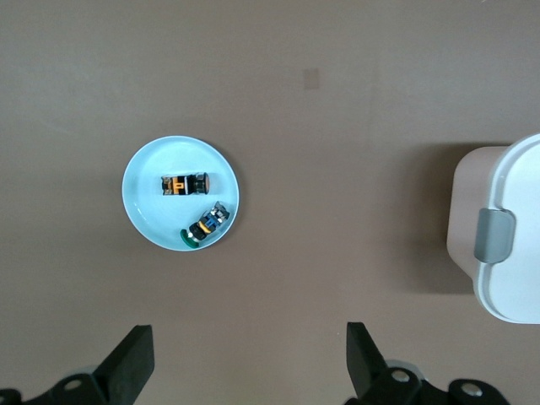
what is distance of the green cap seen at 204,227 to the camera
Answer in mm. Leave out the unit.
505

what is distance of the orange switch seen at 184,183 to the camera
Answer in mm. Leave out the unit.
490

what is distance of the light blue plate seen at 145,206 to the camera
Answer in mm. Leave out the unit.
534

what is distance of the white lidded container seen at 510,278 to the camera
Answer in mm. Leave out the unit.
387

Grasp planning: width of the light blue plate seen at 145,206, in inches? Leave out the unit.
7.4

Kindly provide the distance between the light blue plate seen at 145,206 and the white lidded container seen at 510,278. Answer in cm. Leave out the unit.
52.0

